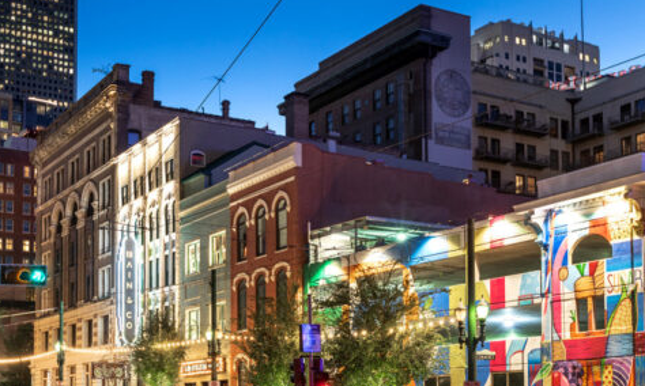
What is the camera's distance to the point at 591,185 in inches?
1539

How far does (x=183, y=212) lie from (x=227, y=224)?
687 cm

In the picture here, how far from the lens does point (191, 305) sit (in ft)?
221

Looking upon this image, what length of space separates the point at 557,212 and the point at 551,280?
2.62 metres

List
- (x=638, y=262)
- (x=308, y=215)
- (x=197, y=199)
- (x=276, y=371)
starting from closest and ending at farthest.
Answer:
1. (x=638, y=262)
2. (x=276, y=371)
3. (x=308, y=215)
4. (x=197, y=199)

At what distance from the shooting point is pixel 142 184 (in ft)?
250

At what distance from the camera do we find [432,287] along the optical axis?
47700 millimetres

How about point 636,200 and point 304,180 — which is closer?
point 636,200

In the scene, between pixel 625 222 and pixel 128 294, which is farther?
pixel 128 294

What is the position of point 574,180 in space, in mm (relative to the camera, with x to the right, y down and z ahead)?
(9771, -499, 40563)

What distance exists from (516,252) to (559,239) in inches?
211

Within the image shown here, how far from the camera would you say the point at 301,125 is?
75.0m

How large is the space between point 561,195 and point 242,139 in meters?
35.4

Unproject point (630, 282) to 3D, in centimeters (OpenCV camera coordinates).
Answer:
(1093, 316, 3713)

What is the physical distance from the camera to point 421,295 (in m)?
45.5

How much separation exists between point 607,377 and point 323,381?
13.8 meters

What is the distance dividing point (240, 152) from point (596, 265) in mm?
34135

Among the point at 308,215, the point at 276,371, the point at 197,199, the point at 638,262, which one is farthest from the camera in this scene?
the point at 197,199

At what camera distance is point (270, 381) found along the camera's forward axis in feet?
151

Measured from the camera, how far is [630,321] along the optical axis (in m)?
37.0

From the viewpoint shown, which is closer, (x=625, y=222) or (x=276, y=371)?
(x=625, y=222)

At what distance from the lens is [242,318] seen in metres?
60.7

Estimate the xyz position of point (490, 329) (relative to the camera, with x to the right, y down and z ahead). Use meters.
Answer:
(7.60, 6.19, 47.58)
